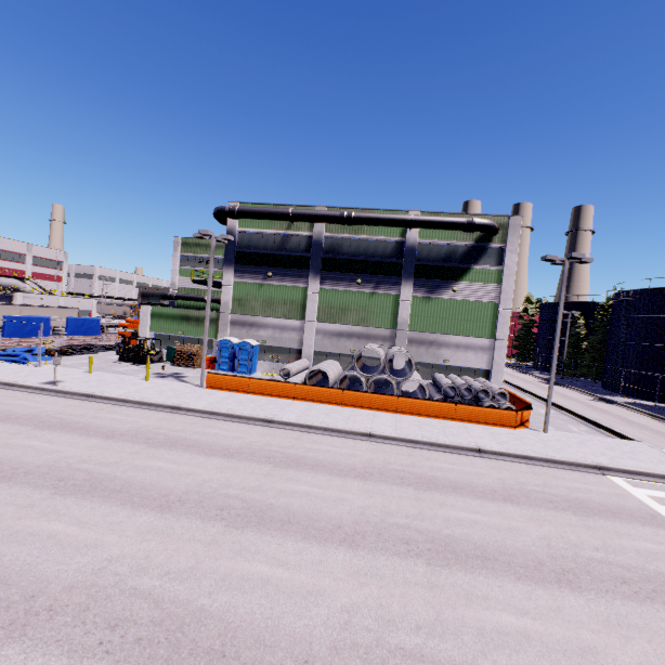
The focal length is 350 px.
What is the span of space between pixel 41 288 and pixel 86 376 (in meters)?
67.4

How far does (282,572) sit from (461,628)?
3.62 meters

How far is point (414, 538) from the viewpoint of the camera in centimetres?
888

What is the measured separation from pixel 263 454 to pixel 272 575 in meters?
6.43

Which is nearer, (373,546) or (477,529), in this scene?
(373,546)

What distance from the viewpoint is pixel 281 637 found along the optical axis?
581cm

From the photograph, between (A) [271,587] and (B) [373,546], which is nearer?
(A) [271,587]

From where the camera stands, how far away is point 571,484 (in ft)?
43.2

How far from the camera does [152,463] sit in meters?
11.9

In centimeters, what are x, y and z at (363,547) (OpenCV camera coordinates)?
(76, 523, 835)

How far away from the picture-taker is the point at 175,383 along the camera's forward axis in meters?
23.1

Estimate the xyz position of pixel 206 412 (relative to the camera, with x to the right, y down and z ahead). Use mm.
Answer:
(-6411, 4060, 17733)

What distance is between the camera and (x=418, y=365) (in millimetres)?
29394

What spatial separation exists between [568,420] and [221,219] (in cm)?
3257

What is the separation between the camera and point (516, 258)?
27.7m

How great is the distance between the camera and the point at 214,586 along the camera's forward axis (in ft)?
22.3

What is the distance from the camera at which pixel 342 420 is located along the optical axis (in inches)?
712

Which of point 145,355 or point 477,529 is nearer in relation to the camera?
point 477,529

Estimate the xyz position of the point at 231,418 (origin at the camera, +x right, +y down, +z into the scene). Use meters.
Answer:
(-5.04, 4.31, 17.36)

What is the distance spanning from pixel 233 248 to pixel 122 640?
29.4 metres

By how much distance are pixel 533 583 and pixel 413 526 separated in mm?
2914

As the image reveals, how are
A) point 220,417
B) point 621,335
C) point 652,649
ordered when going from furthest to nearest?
1. point 621,335
2. point 220,417
3. point 652,649

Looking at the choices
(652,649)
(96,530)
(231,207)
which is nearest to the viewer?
(652,649)
